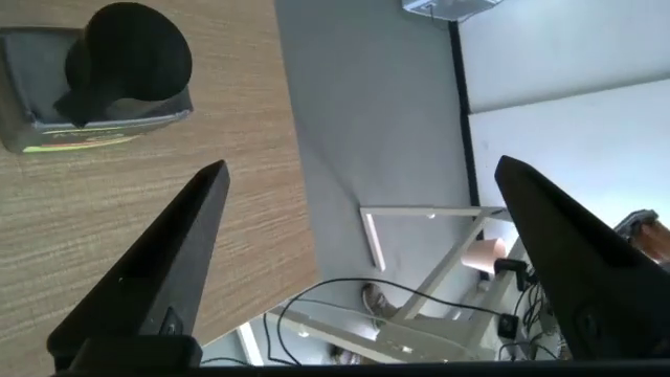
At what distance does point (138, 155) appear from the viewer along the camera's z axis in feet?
0.793

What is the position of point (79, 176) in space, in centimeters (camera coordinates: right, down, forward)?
(-16.4, -0.6, 21.5)

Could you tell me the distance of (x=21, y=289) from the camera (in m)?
0.193

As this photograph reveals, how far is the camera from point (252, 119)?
1.042 feet

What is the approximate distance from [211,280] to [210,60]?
0.184 m

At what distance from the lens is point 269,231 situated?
325 mm

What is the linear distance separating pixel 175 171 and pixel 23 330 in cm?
12.9

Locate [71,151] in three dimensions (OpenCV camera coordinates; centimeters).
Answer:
(-16.7, -2.2, 21.2)

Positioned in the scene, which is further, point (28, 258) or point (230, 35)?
point (230, 35)

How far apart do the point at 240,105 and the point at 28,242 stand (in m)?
0.180

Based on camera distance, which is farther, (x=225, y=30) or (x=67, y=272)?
(x=225, y=30)

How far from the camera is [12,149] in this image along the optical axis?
0.185m

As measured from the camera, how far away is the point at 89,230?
0.218 m

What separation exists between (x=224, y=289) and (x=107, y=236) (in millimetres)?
101

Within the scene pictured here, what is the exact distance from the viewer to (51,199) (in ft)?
0.670

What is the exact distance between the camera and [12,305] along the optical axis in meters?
0.190
